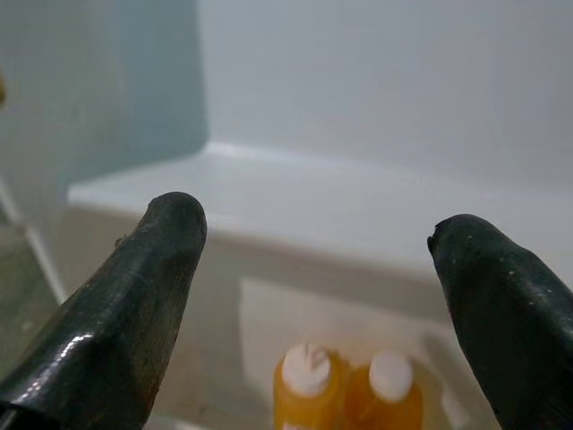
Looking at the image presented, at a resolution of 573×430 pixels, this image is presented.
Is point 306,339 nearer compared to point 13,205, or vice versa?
point 13,205

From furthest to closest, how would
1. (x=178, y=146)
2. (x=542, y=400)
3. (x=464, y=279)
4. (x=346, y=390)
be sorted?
(x=346, y=390), (x=178, y=146), (x=464, y=279), (x=542, y=400)

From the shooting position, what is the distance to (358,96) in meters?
0.167

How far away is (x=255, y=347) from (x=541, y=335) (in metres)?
0.265

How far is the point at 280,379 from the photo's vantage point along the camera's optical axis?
261 millimetres

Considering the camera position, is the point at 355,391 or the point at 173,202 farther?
the point at 355,391

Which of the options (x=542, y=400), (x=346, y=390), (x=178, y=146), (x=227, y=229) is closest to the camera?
(x=542, y=400)

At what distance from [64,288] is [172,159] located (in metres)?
0.104

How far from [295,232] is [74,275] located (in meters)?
0.147

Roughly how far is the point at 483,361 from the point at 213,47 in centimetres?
17.3

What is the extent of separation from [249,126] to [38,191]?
0.367ft

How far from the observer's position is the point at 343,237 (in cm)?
14.5

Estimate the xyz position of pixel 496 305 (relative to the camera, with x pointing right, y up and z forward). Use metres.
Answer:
(0.042, -0.019, 0.071)

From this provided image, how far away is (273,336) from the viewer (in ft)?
0.914

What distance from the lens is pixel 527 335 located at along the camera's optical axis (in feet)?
0.205

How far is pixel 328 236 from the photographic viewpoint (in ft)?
0.478

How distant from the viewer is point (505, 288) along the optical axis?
0.068 metres

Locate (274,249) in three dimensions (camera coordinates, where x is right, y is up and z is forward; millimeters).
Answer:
(-6, -18, 165)

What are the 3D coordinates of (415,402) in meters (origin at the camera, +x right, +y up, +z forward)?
(0.087, -0.131, 0.241)

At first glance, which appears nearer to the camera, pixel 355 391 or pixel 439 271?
pixel 439 271

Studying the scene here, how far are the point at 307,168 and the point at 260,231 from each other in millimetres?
53

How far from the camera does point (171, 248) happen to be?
0.241 ft

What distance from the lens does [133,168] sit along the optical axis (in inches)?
7.70
